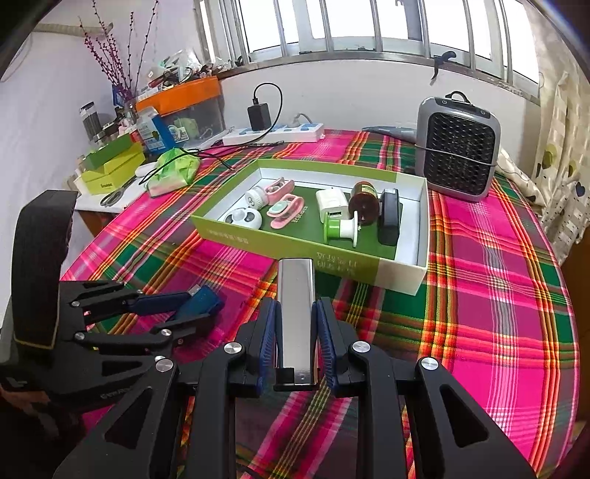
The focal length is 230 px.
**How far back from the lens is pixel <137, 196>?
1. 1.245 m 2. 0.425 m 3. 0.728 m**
2. 0.425 m

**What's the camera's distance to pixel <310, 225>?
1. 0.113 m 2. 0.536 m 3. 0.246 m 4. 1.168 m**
3. 0.246 m

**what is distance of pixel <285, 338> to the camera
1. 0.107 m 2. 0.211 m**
1. 0.107 m

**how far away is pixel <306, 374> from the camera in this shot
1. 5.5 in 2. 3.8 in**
2. 3.8 in

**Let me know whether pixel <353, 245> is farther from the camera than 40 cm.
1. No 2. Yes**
1. No

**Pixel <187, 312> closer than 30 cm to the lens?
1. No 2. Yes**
2. Yes

